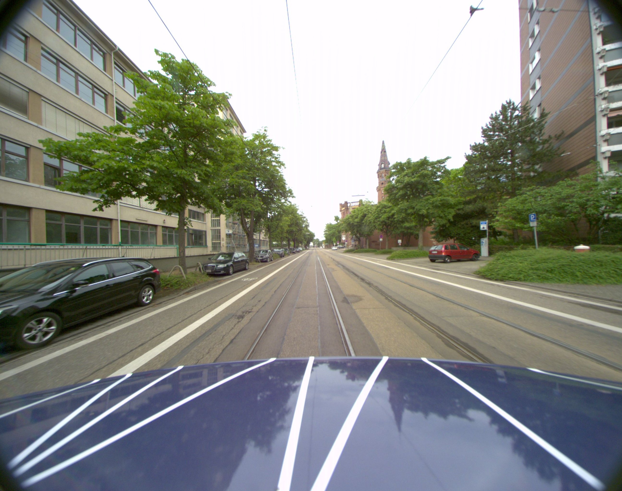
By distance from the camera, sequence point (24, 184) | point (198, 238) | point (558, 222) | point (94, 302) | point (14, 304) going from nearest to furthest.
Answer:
point (14, 304) < point (94, 302) < point (558, 222) < point (24, 184) < point (198, 238)

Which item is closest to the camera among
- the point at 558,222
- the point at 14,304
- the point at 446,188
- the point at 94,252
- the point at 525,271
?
the point at 14,304

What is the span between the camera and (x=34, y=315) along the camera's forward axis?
12.7 ft

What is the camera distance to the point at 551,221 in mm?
13474

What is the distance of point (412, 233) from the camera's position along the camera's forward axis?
43706 millimetres

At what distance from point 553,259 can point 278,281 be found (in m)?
11.3

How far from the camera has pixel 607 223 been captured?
513 inches

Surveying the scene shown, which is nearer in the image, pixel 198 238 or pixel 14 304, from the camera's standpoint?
pixel 14 304

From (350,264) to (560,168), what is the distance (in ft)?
64.8

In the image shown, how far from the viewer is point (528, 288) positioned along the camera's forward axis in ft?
25.1

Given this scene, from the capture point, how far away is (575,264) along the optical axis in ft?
25.9

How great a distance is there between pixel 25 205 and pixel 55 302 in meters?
17.4

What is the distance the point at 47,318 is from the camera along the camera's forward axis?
13.6ft

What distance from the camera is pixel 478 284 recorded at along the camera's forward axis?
8463 mm

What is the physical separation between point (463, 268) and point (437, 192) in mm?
11999

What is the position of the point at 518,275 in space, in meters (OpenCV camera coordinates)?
(7.94, 1.06, 8.39)

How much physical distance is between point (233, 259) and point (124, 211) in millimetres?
16165

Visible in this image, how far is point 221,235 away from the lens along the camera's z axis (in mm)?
38227

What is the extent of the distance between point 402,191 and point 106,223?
3002 cm

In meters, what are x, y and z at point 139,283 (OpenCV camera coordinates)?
(-5.01, 1.01, 6.32)

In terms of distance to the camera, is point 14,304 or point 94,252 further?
point 94,252

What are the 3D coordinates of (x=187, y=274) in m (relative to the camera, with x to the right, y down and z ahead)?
(-5.96, 1.26, 10.39)
